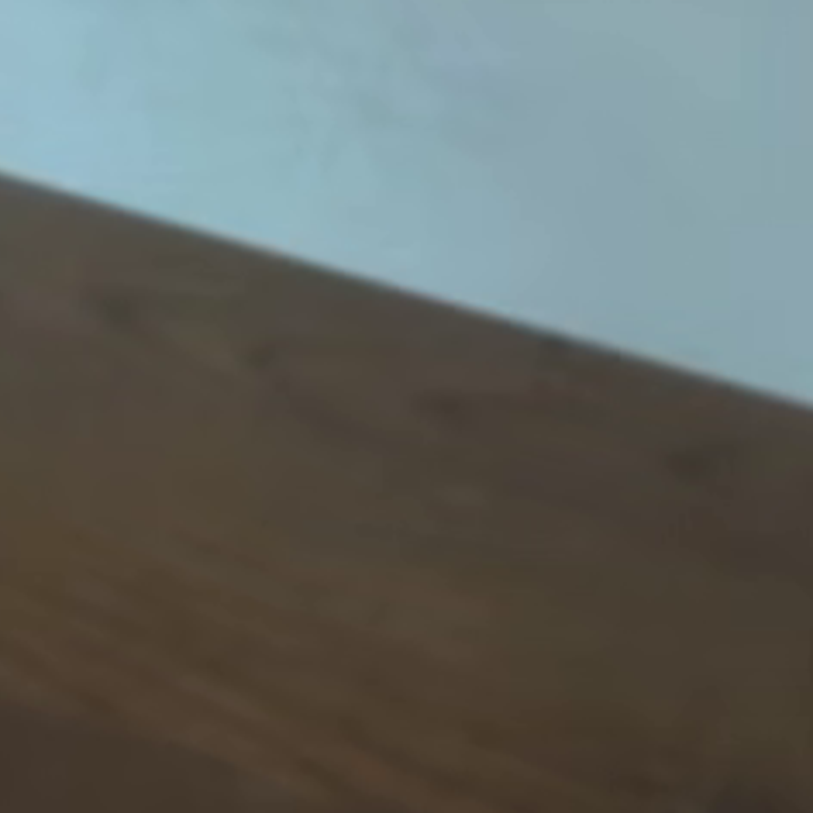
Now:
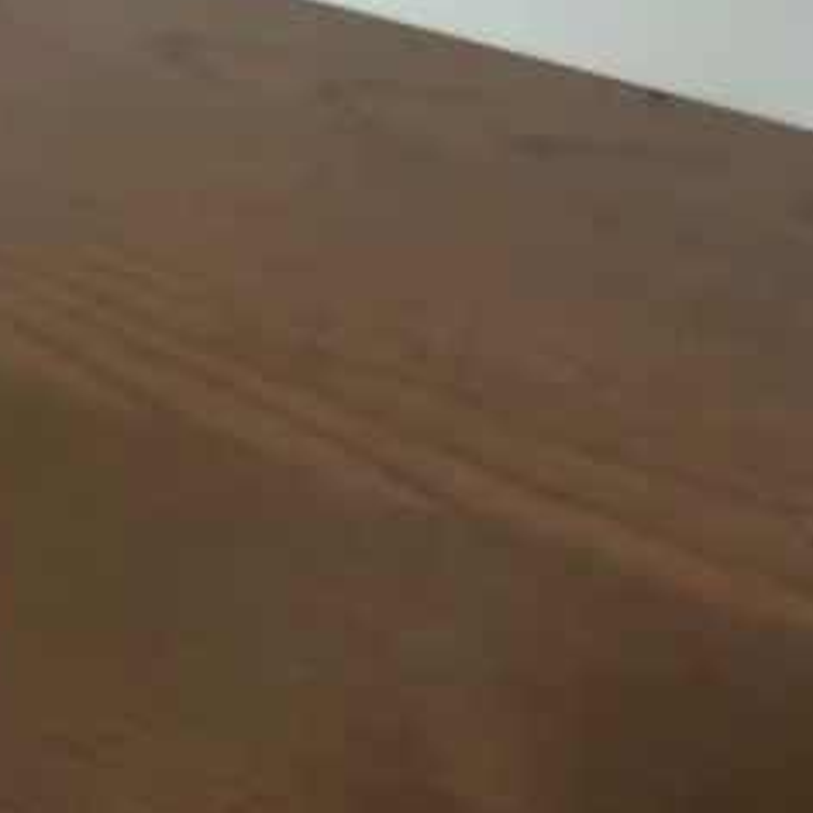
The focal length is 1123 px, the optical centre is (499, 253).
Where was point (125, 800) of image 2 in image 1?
out of view
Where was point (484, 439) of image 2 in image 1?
[384, 728]
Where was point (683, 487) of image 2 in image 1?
[555, 769]
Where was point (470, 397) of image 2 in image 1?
[374, 684]
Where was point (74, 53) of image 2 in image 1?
[25, 315]
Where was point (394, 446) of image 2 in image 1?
[306, 740]
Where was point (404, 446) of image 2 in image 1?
[315, 739]
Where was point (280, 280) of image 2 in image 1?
[210, 566]
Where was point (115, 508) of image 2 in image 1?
out of view
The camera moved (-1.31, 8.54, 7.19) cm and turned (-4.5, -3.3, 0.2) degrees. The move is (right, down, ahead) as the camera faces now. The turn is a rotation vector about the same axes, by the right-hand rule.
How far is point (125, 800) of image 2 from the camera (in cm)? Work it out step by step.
Same point in image 1: out of view, so can't triangulate
Depth ≈ 24.7 cm
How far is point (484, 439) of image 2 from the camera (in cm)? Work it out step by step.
Same point in image 1: (384, 728)
Lens distortion: small
With the camera's turn undone = (384, 728) rotated by (4.5, 3.3, -0.2) degrees = (453, 626)
Disparity in y = 626 - 439 = 187 px
Pixels from centre = 626 - 253 = 373 px
Depth = (focal length × move down - pixels from centre × move ahead) / disparity = (1123 × 8.54 - 373 × 7.19) / 187 = (9590.42 - 2681.87) / 187 = 6908.55 / 187 = 36.9 cm
